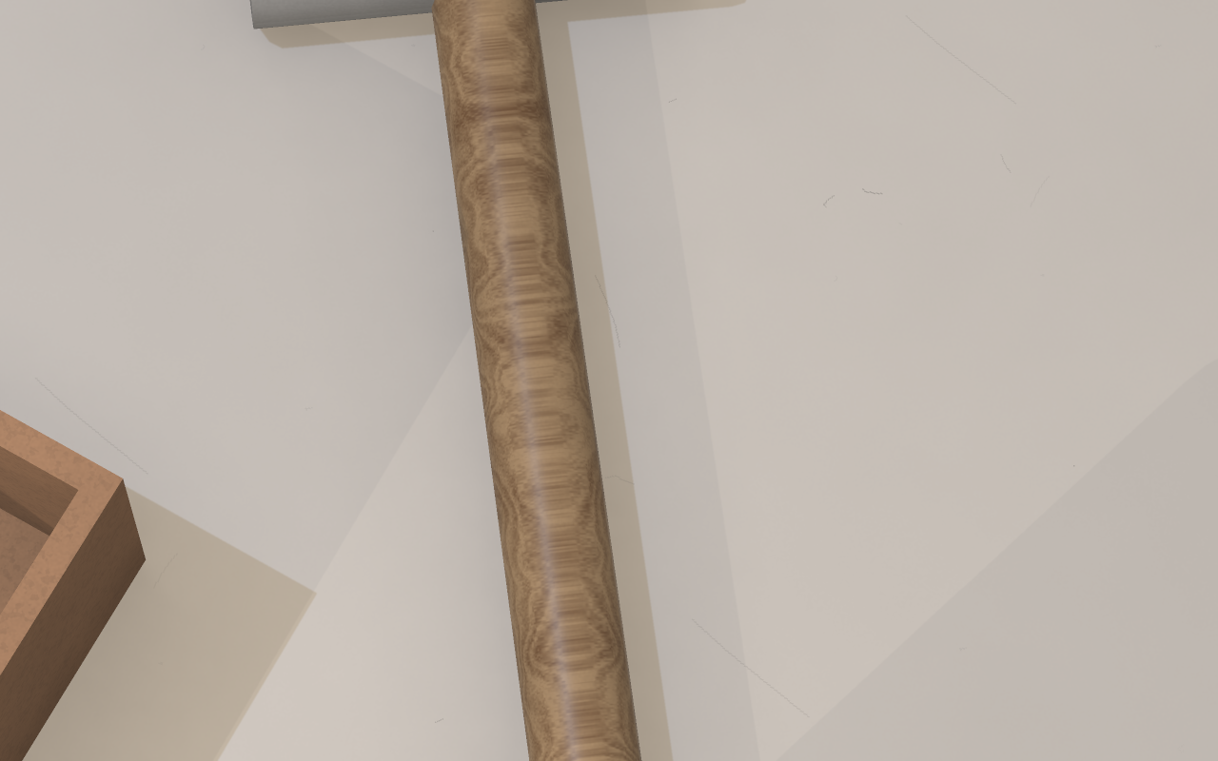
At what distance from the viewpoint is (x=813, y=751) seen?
681mm

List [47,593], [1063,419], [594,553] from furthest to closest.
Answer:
[1063,419], [594,553], [47,593]

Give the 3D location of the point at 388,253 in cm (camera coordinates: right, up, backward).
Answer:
(-5.2, 3.0, -70.6)

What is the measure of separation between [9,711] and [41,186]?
5.58 inches

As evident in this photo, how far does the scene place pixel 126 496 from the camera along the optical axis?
62.0 cm

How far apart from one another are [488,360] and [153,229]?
8.9 centimetres

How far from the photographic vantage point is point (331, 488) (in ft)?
2.260

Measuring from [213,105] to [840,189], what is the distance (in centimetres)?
15.3

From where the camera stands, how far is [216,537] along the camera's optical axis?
26.90 inches

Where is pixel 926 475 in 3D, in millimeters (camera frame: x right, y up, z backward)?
(75, -22, -702)

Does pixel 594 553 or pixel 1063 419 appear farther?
pixel 1063 419

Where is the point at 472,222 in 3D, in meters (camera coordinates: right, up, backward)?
(-0.032, 0.037, -0.689)

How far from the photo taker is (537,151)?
2.268ft

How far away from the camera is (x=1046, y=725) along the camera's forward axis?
2.257 feet

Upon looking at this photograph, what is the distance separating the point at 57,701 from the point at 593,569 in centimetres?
12.4

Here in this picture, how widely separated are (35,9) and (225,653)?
0.539 ft

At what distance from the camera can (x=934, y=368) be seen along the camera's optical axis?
710mm

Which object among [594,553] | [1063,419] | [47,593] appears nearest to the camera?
[47,593]

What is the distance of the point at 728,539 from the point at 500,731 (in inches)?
2.75

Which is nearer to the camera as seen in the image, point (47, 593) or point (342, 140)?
point (47, 593)

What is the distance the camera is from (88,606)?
644mm

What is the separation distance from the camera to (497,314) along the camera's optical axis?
0.680 meters

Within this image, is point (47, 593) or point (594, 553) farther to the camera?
point (594, 553)
